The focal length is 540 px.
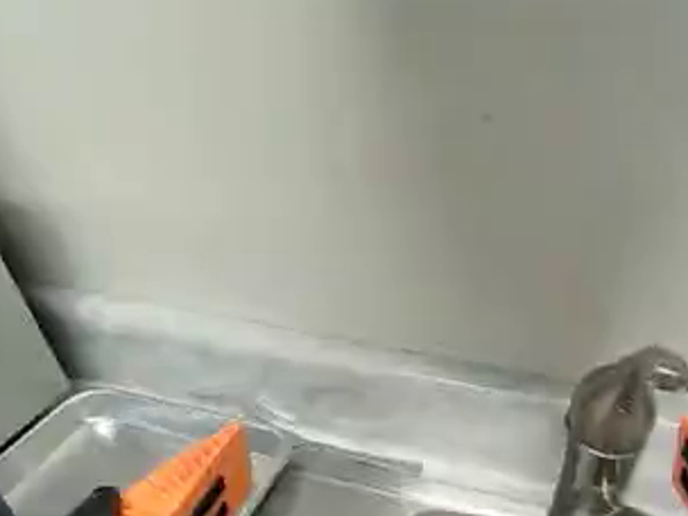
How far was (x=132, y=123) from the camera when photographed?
46.4 centimetres

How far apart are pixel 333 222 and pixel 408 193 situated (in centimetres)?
6.9

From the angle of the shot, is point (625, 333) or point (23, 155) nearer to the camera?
point (625, 333)

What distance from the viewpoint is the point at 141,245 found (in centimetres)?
53.0

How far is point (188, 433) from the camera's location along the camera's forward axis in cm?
53.4

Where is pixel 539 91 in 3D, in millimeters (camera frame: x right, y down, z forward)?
(116, -99, 316)

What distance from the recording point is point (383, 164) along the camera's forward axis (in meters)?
0.386

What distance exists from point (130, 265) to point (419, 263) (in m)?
0.285

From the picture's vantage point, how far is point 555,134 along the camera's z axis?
1.061ft

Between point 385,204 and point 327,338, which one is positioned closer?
point 385,204

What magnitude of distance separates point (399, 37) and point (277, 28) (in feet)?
0.267

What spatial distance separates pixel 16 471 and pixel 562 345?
0.478 metres

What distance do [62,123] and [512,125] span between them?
35.9 cm

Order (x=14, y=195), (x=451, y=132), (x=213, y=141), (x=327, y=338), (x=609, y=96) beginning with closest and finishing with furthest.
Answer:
(x=609, y=96) < (x=451, y=132) < (x=213, y=141) < (x=327, y=338) < (x=14, y=195)

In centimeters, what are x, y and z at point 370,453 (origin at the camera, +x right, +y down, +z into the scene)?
(2.4, 17.9, 48.7)

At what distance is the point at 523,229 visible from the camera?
362 millimetres

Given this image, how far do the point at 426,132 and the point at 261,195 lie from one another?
0.481 ft

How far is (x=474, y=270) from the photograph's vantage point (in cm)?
39.6

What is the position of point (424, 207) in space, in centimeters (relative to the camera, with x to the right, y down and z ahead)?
(5.8, -3.6, 38.8)

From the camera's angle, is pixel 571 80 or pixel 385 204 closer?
pixel 571 80

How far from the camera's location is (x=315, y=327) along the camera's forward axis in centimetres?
49.3

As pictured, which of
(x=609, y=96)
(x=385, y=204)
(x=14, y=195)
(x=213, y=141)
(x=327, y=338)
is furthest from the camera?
(x=14, y=195)

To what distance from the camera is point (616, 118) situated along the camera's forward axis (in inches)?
11.93
